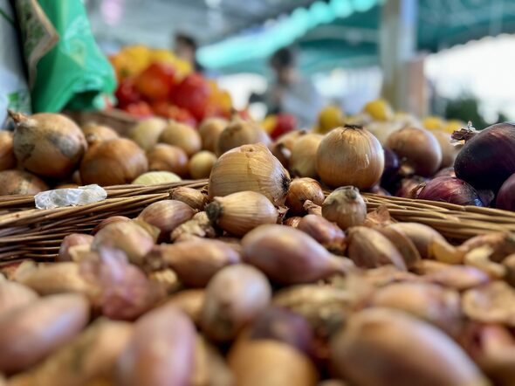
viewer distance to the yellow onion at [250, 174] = 62.1 centimeters
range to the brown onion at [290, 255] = 48.6 centimeters
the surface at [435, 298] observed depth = 45.7 centimeters
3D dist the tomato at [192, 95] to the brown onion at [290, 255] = 75.4 centimeters
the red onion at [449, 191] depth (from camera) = 63.9 centimeters
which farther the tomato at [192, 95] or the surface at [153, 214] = the tomato at [192, 95]
